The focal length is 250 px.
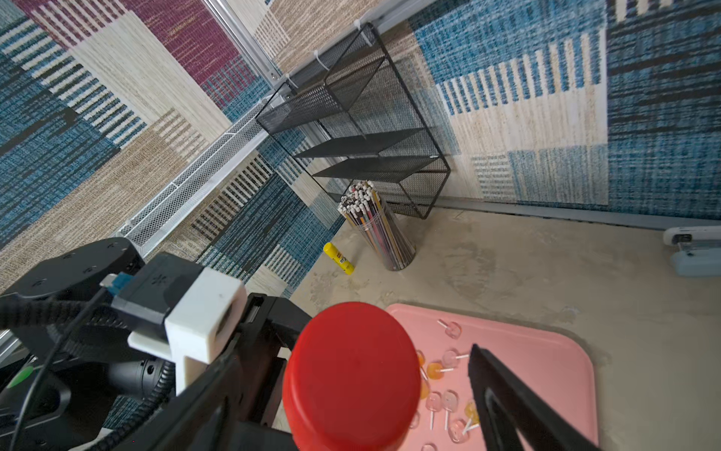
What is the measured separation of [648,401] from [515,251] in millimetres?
219

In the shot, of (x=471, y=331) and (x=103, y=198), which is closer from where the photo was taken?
(x=471, y=331)

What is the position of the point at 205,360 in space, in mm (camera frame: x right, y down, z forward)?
(-66, 56, 112)

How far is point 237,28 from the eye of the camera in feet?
1.990

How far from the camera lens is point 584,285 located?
35.3 cm

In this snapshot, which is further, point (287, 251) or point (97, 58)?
point (287, 251)

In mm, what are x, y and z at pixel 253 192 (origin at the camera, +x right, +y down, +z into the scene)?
(-285, -79, 703)

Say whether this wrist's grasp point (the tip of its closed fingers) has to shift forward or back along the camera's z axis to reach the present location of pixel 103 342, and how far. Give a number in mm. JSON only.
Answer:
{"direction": "forward", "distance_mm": 59}

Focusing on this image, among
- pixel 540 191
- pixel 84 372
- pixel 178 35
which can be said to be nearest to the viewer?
pixel 84 372

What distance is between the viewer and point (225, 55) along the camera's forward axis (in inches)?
24.43

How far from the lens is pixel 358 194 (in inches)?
18.50

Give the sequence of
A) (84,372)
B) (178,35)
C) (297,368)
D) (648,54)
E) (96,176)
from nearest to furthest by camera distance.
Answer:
(297,368) < (84,372) < (648,54) < (96,176) < (178,35)

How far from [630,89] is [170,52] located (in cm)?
80.2

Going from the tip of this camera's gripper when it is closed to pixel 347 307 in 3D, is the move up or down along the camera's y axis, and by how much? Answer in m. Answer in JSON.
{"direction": "up", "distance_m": 0.019}

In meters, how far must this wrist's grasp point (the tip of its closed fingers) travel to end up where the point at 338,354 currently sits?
0.012

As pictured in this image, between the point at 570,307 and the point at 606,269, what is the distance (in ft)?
0.235

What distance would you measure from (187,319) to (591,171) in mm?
530

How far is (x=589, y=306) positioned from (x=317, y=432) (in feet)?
1.365

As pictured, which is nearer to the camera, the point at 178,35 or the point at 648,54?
the point at 648,54

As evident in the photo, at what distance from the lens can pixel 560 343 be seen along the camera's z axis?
1.062 ft

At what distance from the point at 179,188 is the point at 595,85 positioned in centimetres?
73.4

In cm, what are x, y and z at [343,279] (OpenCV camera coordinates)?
(-3.2, 13.4, 64.6)

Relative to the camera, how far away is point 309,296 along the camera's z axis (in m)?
0.684

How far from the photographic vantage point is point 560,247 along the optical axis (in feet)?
1.316

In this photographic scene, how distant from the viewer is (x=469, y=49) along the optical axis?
366 millimetres

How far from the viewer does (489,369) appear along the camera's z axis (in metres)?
0.084

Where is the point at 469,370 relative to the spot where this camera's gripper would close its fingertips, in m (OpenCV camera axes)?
(0.044, 0.003, 0.003)
